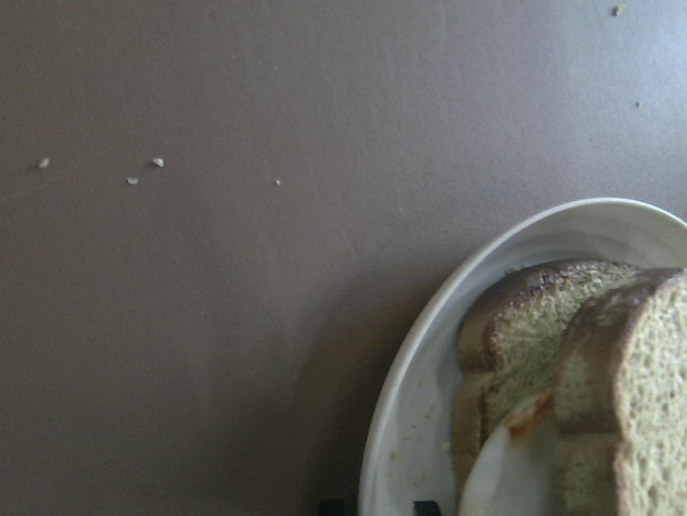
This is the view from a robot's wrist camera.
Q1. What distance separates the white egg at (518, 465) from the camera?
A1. About 15.4 cm.

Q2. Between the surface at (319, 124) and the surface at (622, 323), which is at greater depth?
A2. The surface at (319, 124), it's more distant.

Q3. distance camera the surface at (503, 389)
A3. About 16.7 cm from the camera.

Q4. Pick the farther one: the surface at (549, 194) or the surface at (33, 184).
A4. The surface at (549, 194).

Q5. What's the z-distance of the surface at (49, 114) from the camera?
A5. Depth: 13.3 cm.

